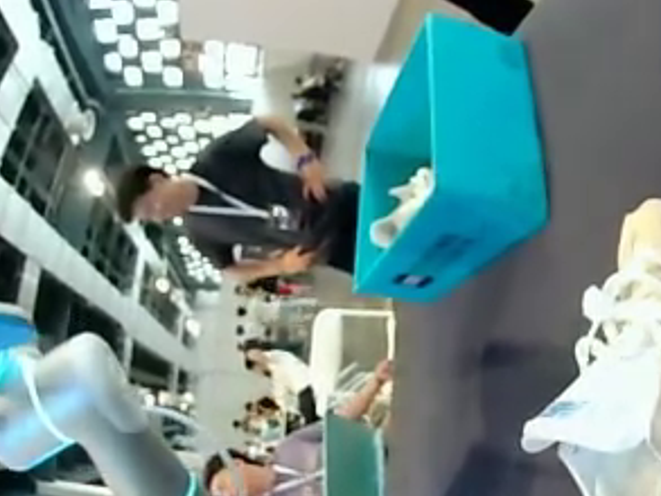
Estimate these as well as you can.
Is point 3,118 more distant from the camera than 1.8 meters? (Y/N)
Y
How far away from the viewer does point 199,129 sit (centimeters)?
roughly 705.0 centimeters
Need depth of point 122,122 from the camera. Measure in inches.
roughly 274.0 inches
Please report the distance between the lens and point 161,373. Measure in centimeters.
roughly 708.3 centimeters
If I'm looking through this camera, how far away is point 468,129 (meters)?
roughly 0.507 meters
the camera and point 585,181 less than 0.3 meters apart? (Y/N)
N
